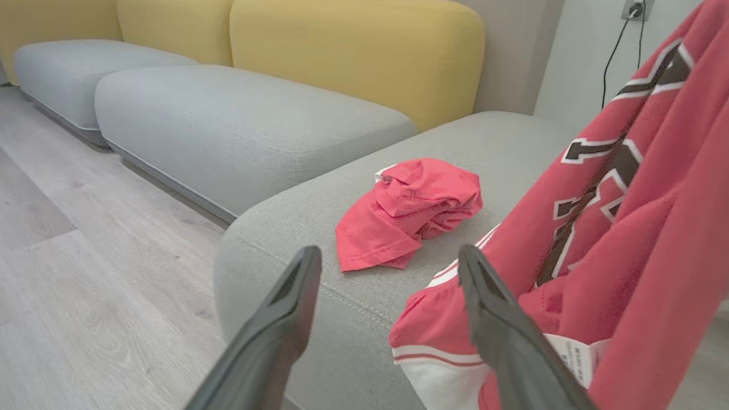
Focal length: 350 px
The range from the camera to the spot at pixel column 25, row 202 is 1.21 metres.
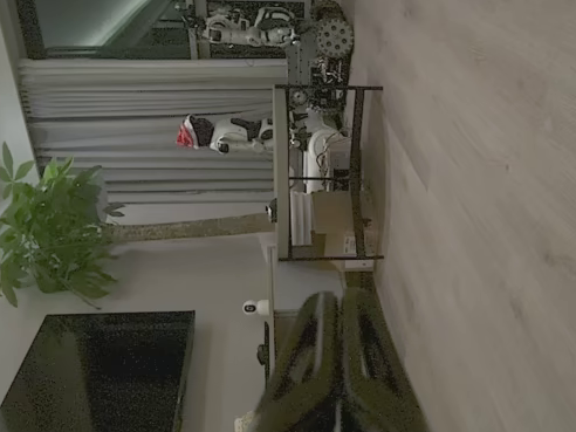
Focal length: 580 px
The range from the camera to the spot at pixel column 186, row 398 is 2.51 metres.
